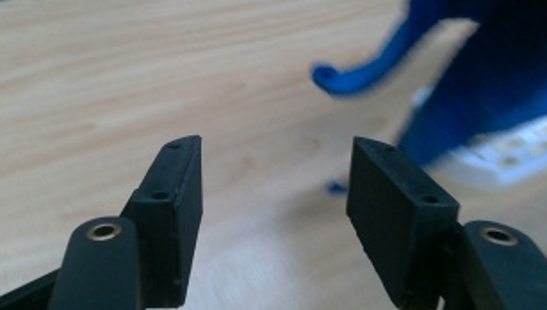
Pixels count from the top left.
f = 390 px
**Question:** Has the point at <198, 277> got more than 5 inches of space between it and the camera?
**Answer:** Yes

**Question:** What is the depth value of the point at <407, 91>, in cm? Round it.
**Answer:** Approximately 27 centimeters.

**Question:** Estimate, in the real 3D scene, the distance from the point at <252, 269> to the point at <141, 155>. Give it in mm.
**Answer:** Roughly 88 millimeters.

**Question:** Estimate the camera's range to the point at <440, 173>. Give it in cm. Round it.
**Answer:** The point at <440, 173> sits about 21 centimeters away.

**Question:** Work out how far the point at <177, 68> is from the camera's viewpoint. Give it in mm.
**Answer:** Close to 261 millimeters.

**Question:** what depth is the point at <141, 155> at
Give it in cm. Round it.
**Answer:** Approximately 21 centimeters.

